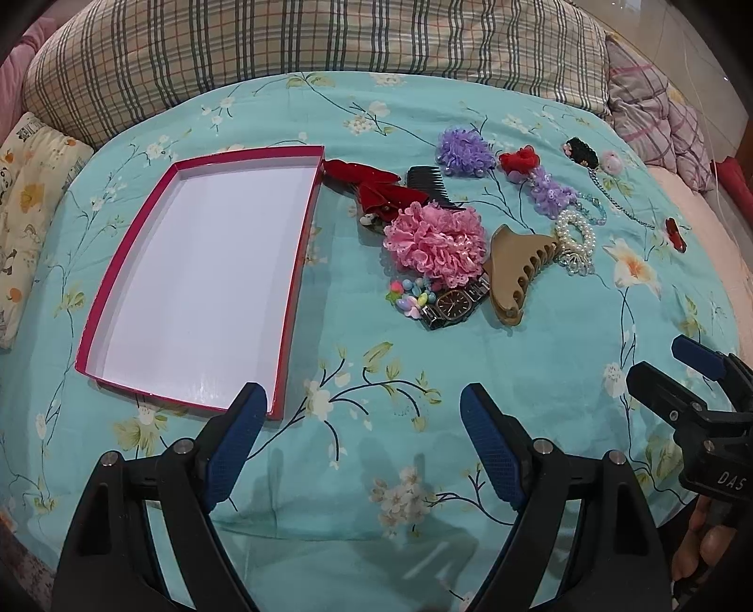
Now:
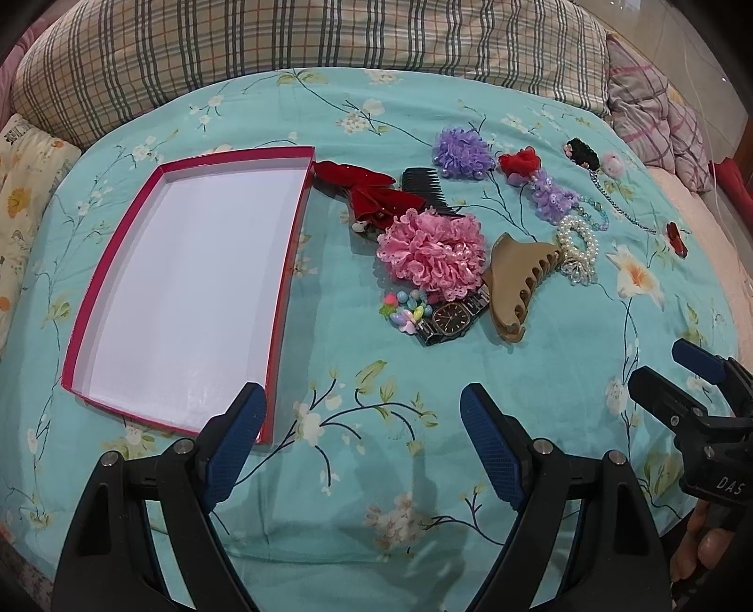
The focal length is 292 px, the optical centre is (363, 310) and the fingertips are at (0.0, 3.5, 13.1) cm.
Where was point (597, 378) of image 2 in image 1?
[594, 361]
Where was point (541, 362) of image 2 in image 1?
[539, 344]
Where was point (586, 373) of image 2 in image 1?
[583, 355]
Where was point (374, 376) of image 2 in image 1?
[380, 356]
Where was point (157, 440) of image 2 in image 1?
[170, 419]
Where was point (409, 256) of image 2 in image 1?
[413, 246]
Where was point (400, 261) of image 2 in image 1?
[405, 250]
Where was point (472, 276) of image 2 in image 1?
[473, 265]
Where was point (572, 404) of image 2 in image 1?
[570, 385]
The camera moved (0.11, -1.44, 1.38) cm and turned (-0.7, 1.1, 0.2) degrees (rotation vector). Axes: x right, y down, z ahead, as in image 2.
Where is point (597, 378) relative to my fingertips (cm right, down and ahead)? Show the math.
Same point in image 1: (594, 361)
Lens distortion: too large to triangulate
Depth ~ 16.9 cm
Right of the camera ~ 18.4 cm
Down from the camera ~ 5.4 cm
Offset = (right, down, depth) - fingertips = (18.4, 5.4, 16.9) - (0.0, 3.5, 13.1) = (18.4, 1.9, 3.8) cm
Would closing now pinch that exact spot? no
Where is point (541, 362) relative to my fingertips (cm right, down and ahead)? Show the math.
Same point in image 1: (539, 344)
Lens distortion: too large to triangulate
Depth ~ 18.7 cm
Right of the camera ~ 13.4 cm
Down from the camera ~ 3.9 cm
Offset = (right, down, depth) - fingertips = (13.4, 3.9, 18.7) - (0.0, 3.5, 13.1) = (13.4, 0.4, 5.6) cm
Would closing now pinch that exact spot? no
